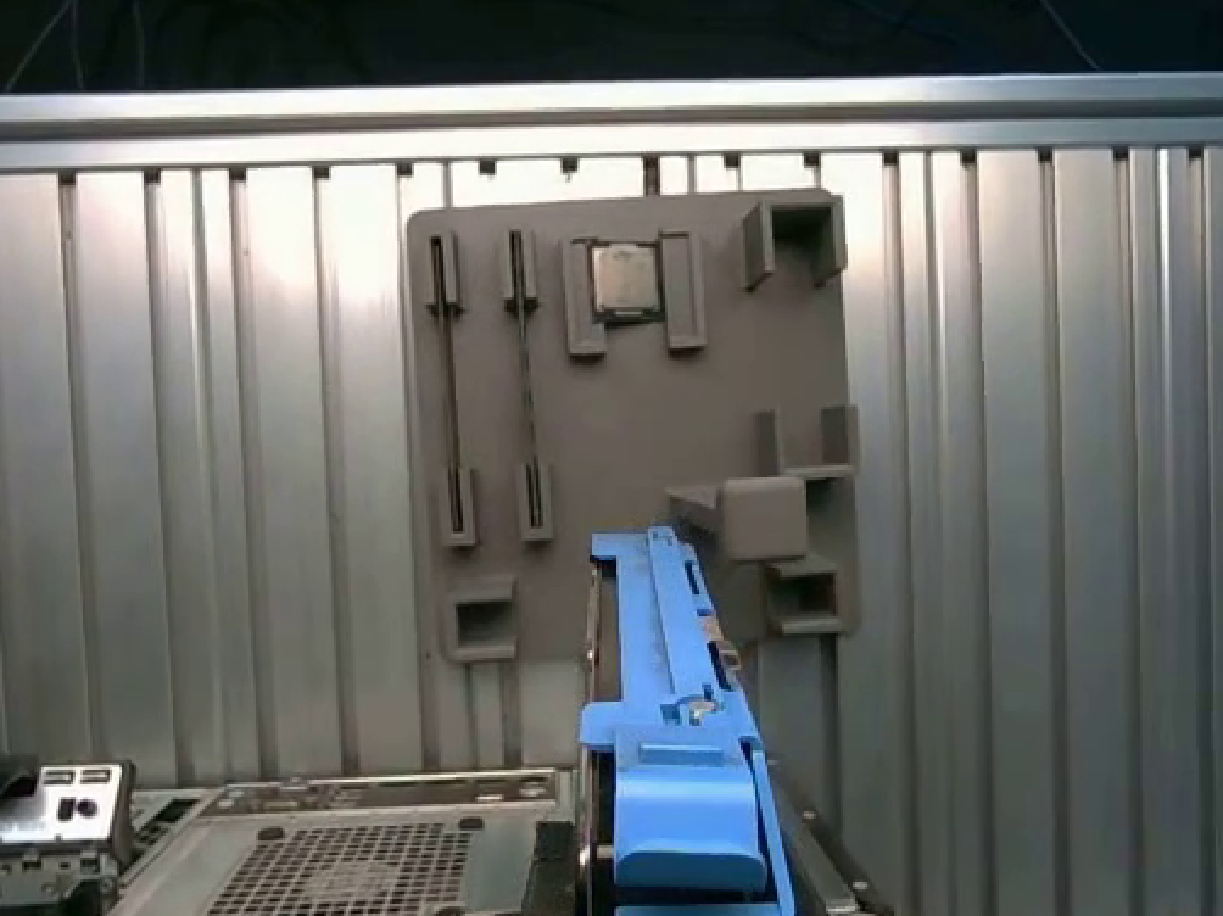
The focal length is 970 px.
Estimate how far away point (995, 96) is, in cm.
47.8
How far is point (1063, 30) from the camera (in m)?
1.33
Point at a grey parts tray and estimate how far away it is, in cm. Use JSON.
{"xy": [629, 361], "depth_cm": 46.3}
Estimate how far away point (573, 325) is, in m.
0.45
